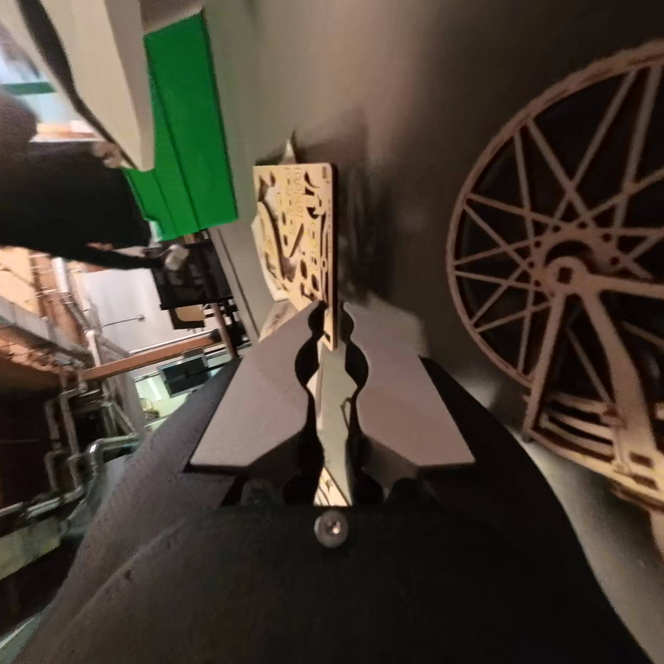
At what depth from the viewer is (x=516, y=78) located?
63mm

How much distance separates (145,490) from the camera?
0.196ft

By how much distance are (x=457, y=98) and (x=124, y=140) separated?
116 mm

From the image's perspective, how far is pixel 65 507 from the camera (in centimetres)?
355.2

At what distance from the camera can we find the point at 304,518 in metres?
0.051

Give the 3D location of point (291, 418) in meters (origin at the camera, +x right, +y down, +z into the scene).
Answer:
(-0.010, 0.023, 0.075)

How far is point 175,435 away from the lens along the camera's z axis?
0.071 metres

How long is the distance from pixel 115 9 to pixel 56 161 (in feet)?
4.318

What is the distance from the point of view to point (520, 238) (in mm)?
72

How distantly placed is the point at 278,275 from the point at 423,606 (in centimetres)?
21.2

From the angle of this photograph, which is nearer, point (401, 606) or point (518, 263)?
point (401, 606)

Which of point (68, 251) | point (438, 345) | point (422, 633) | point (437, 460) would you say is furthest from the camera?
point (68, 251)

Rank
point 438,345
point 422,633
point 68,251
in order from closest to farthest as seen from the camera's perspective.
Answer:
1. point 422,633
2. point 438,345
3. point 68,251

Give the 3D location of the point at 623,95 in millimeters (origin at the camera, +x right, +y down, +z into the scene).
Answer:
(49, -39, 47)

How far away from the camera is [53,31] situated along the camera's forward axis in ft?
0.300

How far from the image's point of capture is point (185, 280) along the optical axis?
2.000 m

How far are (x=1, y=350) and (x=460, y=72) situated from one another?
18.897ft

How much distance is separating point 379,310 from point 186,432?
98 mm

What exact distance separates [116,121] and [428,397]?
0.464 ft

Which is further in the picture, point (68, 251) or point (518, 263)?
point (68, 251)

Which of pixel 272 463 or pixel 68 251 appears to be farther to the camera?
pixel 68 251

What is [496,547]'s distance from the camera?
0.047m

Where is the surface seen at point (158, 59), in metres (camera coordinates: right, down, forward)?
(-0.145, -0.229, 0.243)
